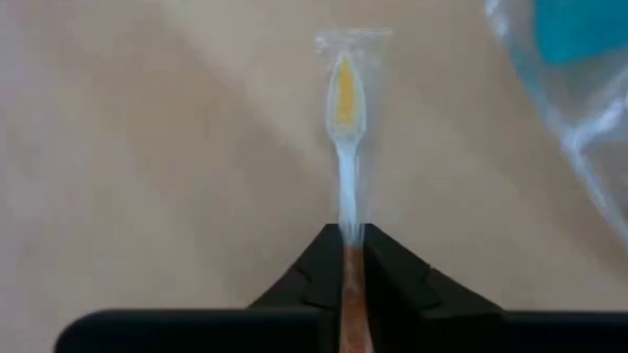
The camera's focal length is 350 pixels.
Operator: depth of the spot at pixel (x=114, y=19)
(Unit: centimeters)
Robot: Maybe 14.1 cm.
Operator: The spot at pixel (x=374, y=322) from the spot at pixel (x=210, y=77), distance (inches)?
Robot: I get 4.0 in.
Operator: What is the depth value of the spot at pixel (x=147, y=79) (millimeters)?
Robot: Estimated at 131 mm.
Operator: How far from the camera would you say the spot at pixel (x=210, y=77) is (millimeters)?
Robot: Its depth is about 130 mm.
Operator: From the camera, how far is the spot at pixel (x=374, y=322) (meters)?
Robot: About 0.083 m.
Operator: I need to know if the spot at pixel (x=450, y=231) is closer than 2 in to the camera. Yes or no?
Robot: No.
